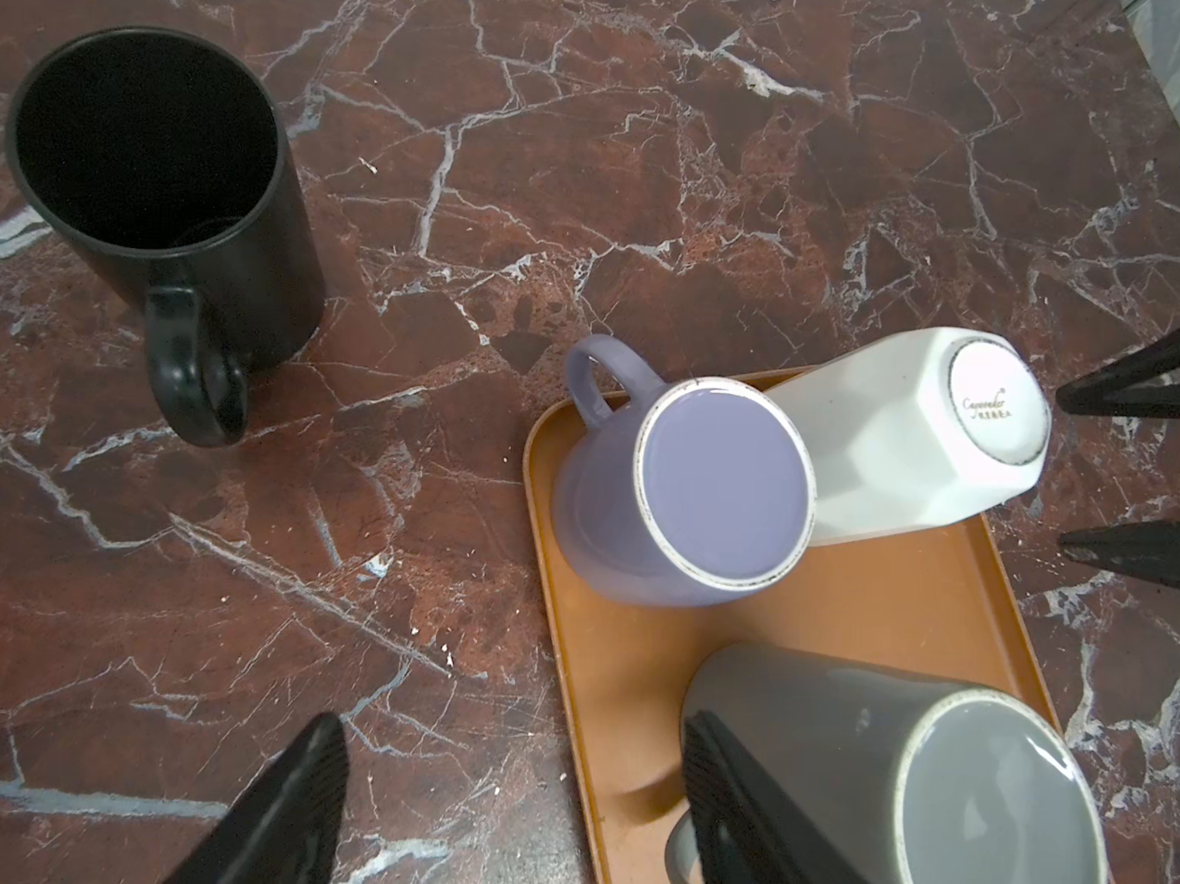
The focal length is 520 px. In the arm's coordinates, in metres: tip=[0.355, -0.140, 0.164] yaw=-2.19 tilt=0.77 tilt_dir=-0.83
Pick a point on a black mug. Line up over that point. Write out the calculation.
Black mug: at (149, 150)
Where the gripper would land: (442, 664)
Gap right in the image ≈ -0.128 m
Gap up in the image ≈ 0.188 m
Image right, in the arm's axes = (cos(yaw), sin(yaw)) = (cos(-2.19), sin(-2.19)) = (-0.580, -0.814)
Image up, in the arm's axes = (-sin(yaw), cos(yaw)) = (0.814, -0.580)
Move = gap right × image right + gap up × image up = -0.128 × (-0.580, -0.814) + 0.188 × (0.814, -0.580) = (0.227, -0.005) m
New position = tip + move = (0.355, -0.140) + (0.227, -0.005) = (0.582, -0.145) m
Length of the move = √(0.227² + (-0.005)²) = 0.227 m
Lined up before the move (within 0.02 m)? 0.227 ≥ 0.02, so no
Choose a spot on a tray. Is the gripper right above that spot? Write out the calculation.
Tray: at (919, 590)
Where the gripper would land: (442, 664)
Gap right in the image ≈ 0.270 m
Gap up in the image ≈ 0.030 m
Image right, in the arm's axes = (cos(yaw), sin(yaw)) = (cos(-2.19), sin(-2.19)) = (-0.580, -0.814)
Image up, in the arm's axes = (-sin(yaw), cos(yaw)) = (0.814, -0.580)
Move = gap right × image right + gap up × image up = 0.270 × (-0.580, -0.814) + 0.030 × (0.814, -0.580) = (-0.132, -0.237) m
New position = tip + move = (0.355, -0.140) + (-0.132, -0.237) = (0.223, -0.377) m
Length of the move = √((-0.132)² + (-0.237)²) = 0.271 m
Lined up (within 0.02 m)? 0.271 ≥ 0.02, so no
